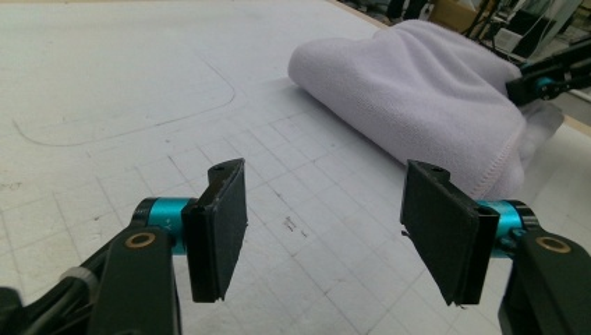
If you measured from the camera, would the surface at [554, 250] or the surface at [413, 303] be closer?
(A) the surface at [554, 250]
(B) the surface at [413, 303]
A
depth from camera for the surface at [423, 103]
(A) 5 inches
(B) 9 inches
(C) 16 inches
B
Based on this photo, what's the distance between the surface at [264, 59] and the surface at [170, 186]?
(A) 8 inches
(B) 4 inches
A
How far off is the surface at [170, 186] from whoever took this picture?
(A) 4 inches
(B) 7 inches
B
